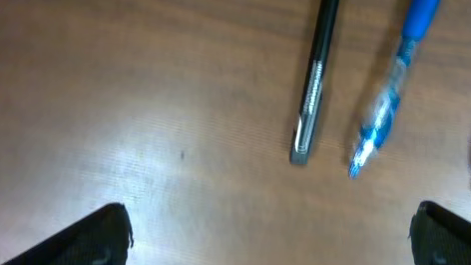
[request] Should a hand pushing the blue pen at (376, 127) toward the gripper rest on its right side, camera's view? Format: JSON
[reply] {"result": "yes"}
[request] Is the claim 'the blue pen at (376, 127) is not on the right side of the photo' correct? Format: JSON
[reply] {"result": "no"}
